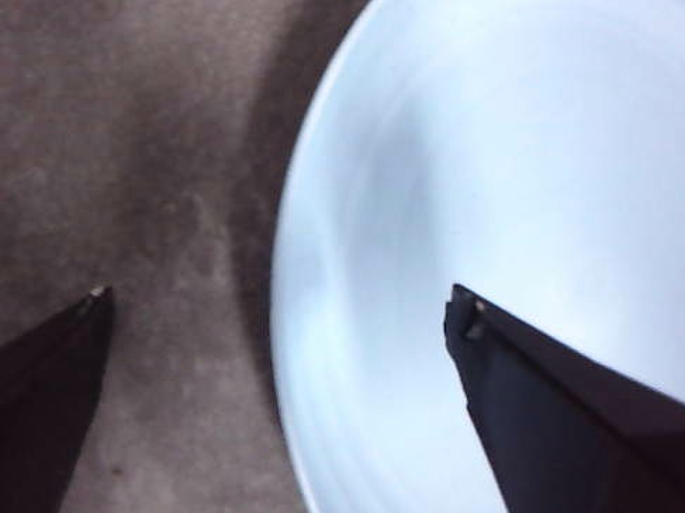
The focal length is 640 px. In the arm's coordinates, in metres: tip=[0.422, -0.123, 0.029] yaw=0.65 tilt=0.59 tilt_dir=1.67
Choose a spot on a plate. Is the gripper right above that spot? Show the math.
Plate: at (509, 139)
Where the gripper would land: (280, 308)
Offset right in the picture ≈ 0.068 m
Offset up in the picture ≈ 0.041 m
Picture right, in the arm's axes = (cos(yaw), sin(yaw)) = (cos(0.65), sin(0.65)) = (0.796, 0.605)
Picture up, in the arm's axes = (-sin(yaw), cos(yaw)) = (-0.605, 0.796)
Move = offset right × picture right + offset up × picture up = 0.068 × (0.796, 0.605) + 0.041 × (-0.605, 0.796) = (0.029, 0.074) m
Target = tip + move = (0.422, -0.123) + (0.029, 0.074) = (0.451, -0.049) m
Distance to move = √(0.029² + 0.074²) = 0.079 m
Lined up (within 0.02 m)? 0.079 ≥ 0.02, so no
